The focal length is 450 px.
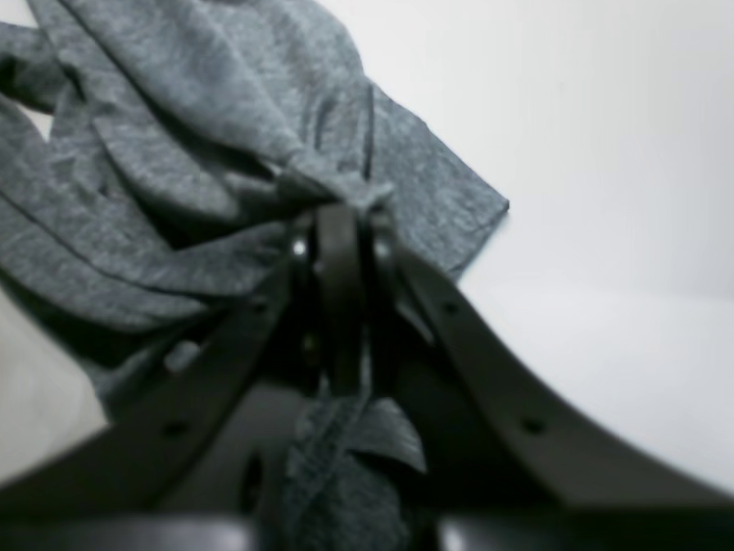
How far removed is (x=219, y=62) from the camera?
202 mm

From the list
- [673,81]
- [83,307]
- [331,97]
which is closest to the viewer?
[83,307]

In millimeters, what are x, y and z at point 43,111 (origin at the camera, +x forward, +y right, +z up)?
(206, -152, 77)

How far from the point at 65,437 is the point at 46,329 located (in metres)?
0.044

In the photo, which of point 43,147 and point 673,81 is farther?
point 673,81

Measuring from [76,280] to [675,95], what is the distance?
0.372 m

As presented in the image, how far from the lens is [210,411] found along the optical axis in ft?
0.199

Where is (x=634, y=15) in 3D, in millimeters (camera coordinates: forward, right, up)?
(332, 197, 192)

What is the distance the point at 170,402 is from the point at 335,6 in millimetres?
293

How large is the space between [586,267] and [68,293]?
24.7 cm

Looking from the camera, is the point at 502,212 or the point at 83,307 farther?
the point at 502,212

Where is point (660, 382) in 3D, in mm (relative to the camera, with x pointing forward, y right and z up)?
(230, 149, -54)

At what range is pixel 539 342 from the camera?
0.227 m

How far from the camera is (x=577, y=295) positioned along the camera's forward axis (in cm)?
24.0

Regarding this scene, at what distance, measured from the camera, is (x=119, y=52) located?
202mm

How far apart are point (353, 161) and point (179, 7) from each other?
0.111 metres

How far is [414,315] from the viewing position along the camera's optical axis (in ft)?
0.282

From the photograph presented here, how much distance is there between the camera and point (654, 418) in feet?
0.730

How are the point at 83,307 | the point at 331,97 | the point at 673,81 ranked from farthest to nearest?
1. the point at 673,81
2. the point at 331,97
3. the point at 83,307

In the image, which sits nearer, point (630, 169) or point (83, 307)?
point (83, 307)

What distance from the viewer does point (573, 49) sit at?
30.8 centimetres

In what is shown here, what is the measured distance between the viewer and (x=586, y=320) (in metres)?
0.236

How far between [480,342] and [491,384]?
1.0 cm
